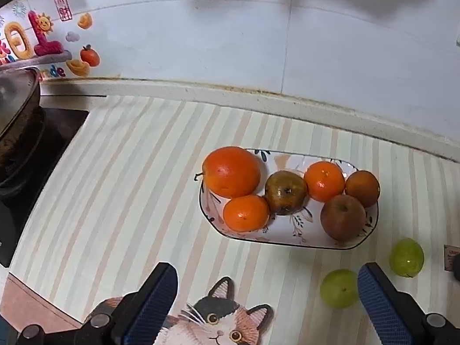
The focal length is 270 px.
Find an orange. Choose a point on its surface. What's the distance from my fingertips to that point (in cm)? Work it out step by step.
Where the fingertips would meet: at (265, 261), depth ≈ 13.1 cm
Orange: at (231, 169), depth ≈ 36.3 cm
Forward = object depth − fingertip depth = 36.3 − 13.1 = 23.2 cm
Right of the fingertips ≈ -4.7 cm
Down from the fingertips ≈ -6.4 cm
Total distance = √(forward² + right² + down²) = √(23.2² + (-4.7)² + (-6.4)²) = 24.5 cm
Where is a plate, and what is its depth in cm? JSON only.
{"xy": [299, 229], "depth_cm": 39.6}
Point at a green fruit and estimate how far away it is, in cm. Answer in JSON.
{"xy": [338, 288], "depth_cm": 30.8}
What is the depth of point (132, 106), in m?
0.523
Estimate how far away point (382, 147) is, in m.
0.496
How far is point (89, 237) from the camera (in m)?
0.375
